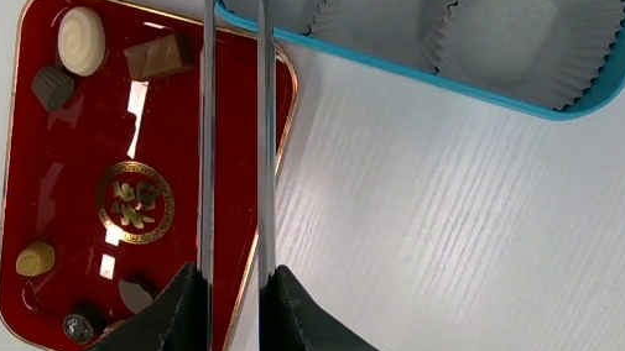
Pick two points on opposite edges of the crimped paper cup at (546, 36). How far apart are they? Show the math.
Actual size ~ 7.3 cm
Opposite edges: (451, 7), (606, 55)
Size in pixels = sqrt((606 - 451)**2 + (55 - 7)**2) = 162 px
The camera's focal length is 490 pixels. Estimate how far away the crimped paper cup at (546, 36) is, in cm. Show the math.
Distance from the camera = focal length * actual size / size in pixels = 490 * 7.3 / 162 = 22.1 cm
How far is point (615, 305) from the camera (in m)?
0.27
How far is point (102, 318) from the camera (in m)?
0.34
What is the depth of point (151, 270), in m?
0.33
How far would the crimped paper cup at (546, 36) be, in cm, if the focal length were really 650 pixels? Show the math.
Distance from the camera = focal length * actual size / size in pixels = 650 * 7.3 / 162 = 29.3 cm
